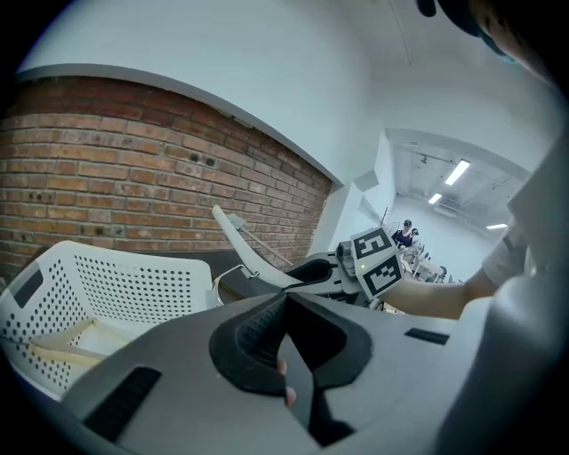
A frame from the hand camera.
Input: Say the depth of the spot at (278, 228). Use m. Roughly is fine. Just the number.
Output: 0.97
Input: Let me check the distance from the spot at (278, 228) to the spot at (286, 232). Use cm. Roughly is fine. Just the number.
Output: 10
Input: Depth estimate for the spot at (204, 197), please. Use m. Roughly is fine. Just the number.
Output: 0.56
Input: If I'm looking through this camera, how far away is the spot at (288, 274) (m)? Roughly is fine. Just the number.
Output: 0.24
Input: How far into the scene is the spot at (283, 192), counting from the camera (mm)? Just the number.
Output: 876
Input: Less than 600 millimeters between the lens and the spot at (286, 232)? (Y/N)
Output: N
